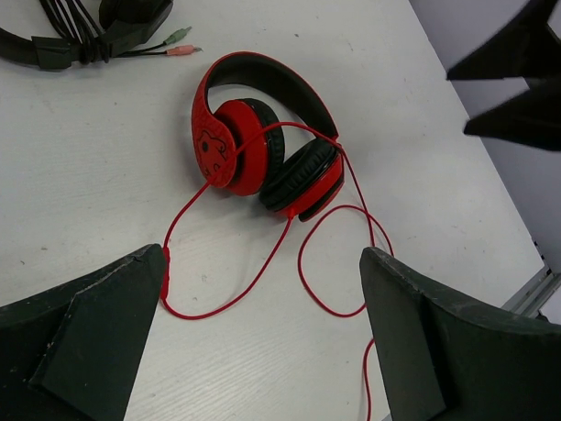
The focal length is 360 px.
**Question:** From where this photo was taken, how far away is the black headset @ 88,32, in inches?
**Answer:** 11.7 in

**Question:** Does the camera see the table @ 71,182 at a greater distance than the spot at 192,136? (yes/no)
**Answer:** no

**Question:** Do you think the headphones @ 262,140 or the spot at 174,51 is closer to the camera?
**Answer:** the headphones @ 262,140

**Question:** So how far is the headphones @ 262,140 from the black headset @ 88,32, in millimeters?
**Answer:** 172 mm

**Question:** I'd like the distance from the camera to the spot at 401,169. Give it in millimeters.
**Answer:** 540 mm

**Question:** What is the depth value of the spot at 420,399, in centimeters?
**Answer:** 8.9 cm

